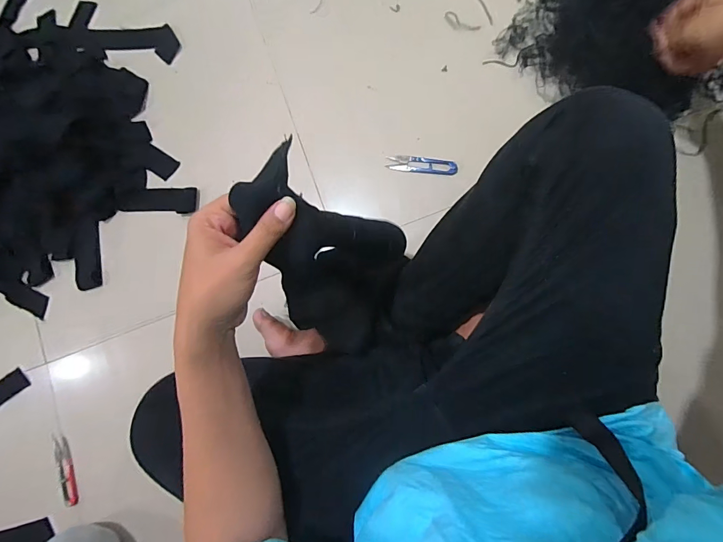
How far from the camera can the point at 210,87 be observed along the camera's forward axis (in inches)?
29.03

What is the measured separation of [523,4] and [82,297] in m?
0.945

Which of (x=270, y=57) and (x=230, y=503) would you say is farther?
(x=270, y=57)

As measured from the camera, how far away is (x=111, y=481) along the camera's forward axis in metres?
0.704

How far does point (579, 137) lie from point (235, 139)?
57.8 cm

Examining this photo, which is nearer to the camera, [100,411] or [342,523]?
[342,523]

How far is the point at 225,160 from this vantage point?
2.359 feet

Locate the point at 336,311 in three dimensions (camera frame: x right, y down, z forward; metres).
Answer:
(-0.037, 0.061, 0.590)

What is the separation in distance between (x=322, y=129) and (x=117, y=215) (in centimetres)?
42.6

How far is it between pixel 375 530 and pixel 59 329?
704 mm

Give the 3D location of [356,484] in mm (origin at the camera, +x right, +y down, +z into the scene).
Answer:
(-5, 239, 437)

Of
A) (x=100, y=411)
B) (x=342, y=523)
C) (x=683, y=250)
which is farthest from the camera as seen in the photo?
(x=100, y=411)

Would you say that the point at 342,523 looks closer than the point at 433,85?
Yes

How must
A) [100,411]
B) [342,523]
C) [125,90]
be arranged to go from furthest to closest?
[125,90] → [100,411] → [342,523]

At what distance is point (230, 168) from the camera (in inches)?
28.16

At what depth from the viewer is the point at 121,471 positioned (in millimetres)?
714

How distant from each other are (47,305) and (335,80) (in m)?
0.690

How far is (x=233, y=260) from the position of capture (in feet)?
1.067

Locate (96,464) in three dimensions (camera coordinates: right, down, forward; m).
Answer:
(-0.475, 0.347, 0.700)

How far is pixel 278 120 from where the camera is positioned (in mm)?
712

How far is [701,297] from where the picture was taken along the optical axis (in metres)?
0.599

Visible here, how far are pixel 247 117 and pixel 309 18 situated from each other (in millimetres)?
218

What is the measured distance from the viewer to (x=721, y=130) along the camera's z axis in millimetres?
610
